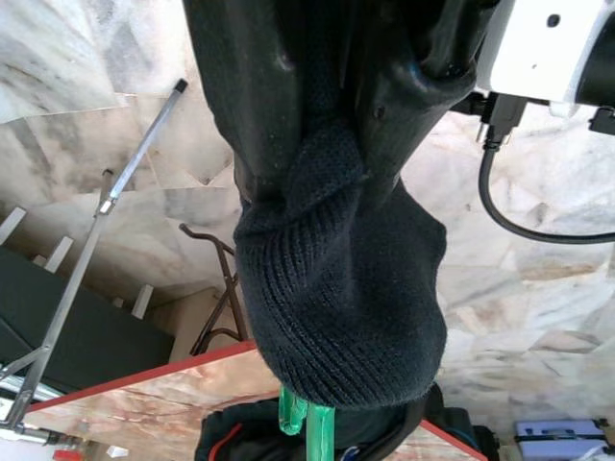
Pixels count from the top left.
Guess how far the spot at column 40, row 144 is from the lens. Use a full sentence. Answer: The spot at column 40, row 144 is at a depth of 116.5 centimetres.
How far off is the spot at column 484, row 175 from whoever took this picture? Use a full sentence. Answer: From the lens, the spot at column 484, row 175 is about 24.5 centimetres away.
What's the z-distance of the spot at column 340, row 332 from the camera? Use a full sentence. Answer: The estimated depth of the spot at column 340, row 332 from the camera is 6.8 centimetres.
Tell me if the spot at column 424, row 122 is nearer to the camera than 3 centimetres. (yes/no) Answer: No
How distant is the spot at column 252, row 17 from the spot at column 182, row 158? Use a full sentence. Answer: The spot at column 182, row 158 and the spot at column 252, row 17 sit about 117.7 centimetres from each other.
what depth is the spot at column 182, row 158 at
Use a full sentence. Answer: The camera sees the spot at column 182, row 158 at a depth of 116.5 centimetres.
